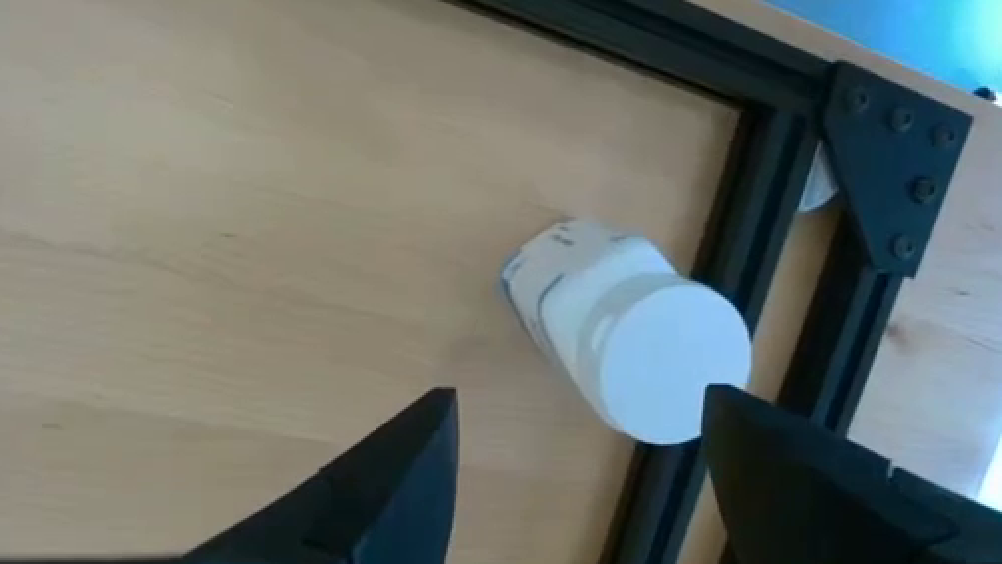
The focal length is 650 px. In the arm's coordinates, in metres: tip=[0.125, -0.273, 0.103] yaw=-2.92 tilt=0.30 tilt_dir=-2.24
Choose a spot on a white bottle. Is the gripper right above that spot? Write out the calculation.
White bottle: pixel (646, 337)
Spot straight below the gripper: (473, 306)
Offset right in the image: about 0.027 m
Offset up in the image: about 0.005 m (measured in the arm's xy plane; from this camera angle, the point appears below the landing spot)
Image right, in the arm's axes = (cos(yaw), sin(yaw)) = (cos(-2.92), sin(-2.92)) = (-0.976, -0.220)
Image up, in the arm's axes = (-sin(yaw), cos(yaw)) = (0.220, -0.976)
Move = offset right * image right + offset up * image up = 0.027 * (-0.976, -0.220) + 0.005 * (0.220, -0.976) = (-0.025, -0.011) m
Goal = tip + move = (0.125, -0.273) + (-0.025, -0.011) = (0.100, -0.284) m
Length of the move = sqrt((-0.025)^2 + (-0.011)^2) = 0.027 m
Lined up (within 0.02 m)? 0.027 >= 0.02, so no
